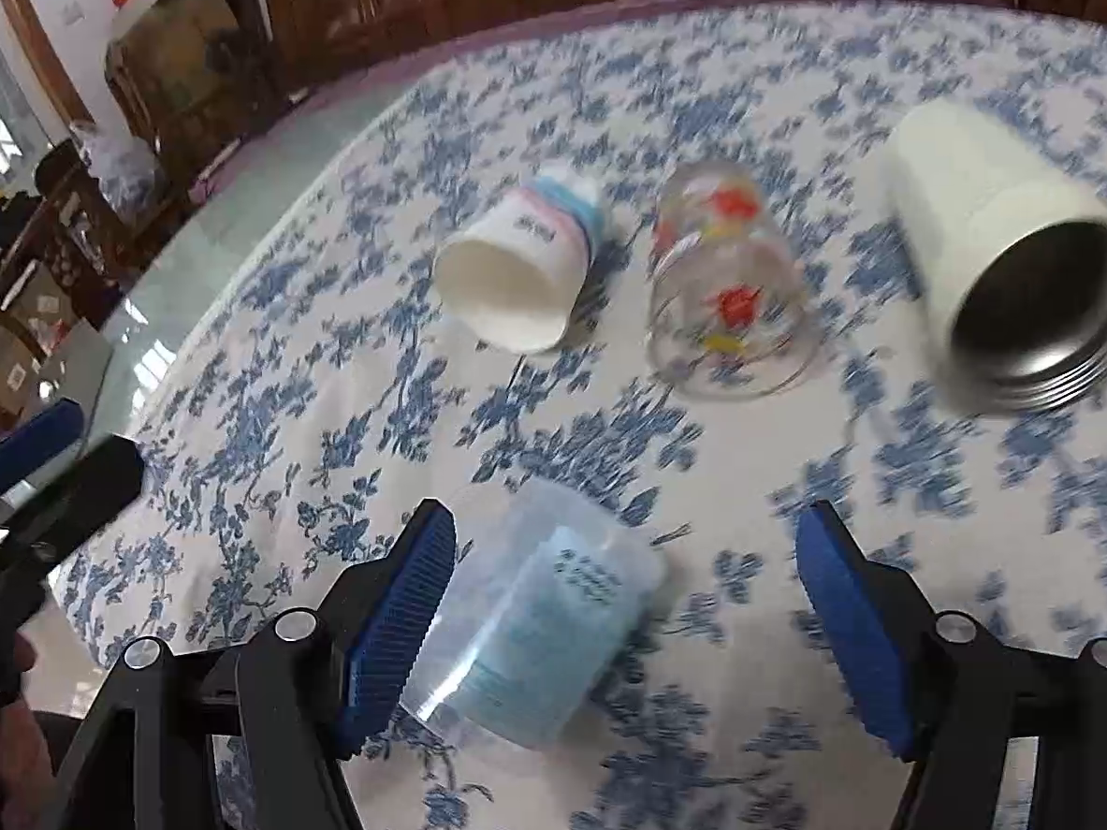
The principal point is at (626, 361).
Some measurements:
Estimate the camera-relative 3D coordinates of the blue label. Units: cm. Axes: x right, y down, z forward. -2.5, 7.3, 14.5
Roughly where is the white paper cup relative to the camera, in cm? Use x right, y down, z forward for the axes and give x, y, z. -4.8, -3.9, 25.7
